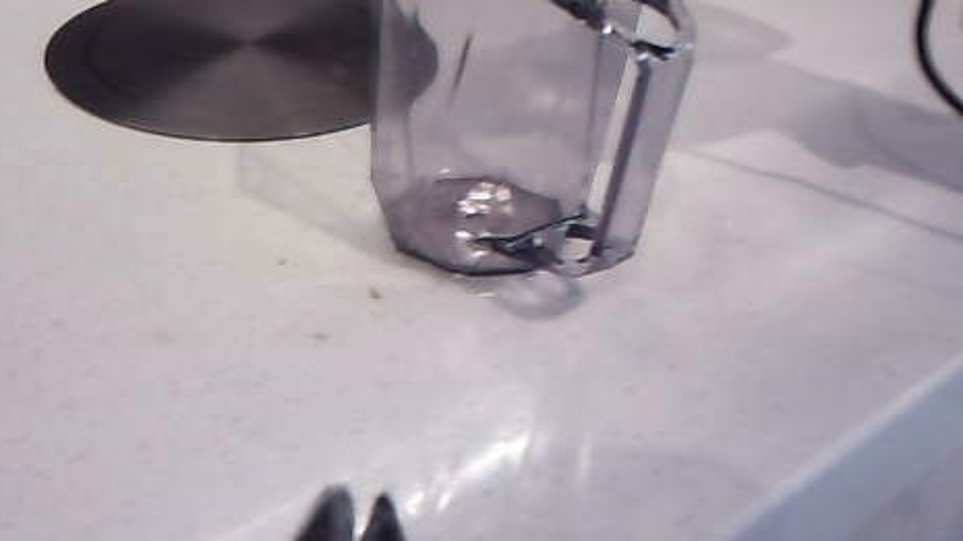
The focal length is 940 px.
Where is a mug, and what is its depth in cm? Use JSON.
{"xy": [524, 75], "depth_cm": 25.1}
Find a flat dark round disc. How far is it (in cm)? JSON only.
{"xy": [216, 54], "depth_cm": 41.0}
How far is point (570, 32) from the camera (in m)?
0.241
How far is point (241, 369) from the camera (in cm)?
24.8
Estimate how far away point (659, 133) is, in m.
0.242
